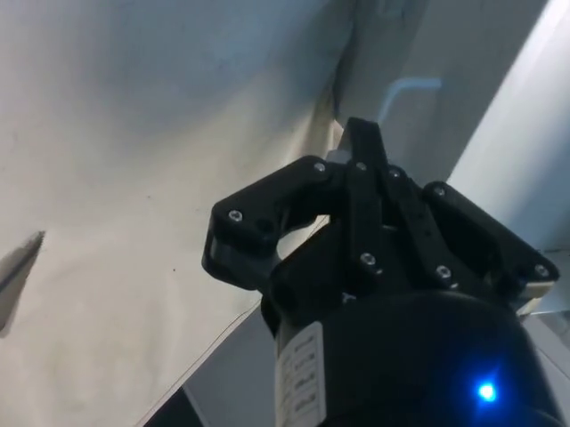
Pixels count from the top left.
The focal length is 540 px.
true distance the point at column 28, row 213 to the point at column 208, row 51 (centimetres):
20.6
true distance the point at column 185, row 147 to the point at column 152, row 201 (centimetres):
6.9
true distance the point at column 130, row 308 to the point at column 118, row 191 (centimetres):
19.8
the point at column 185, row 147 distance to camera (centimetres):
51.3
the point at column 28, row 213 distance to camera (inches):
18.3
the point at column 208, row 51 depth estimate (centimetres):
45.0
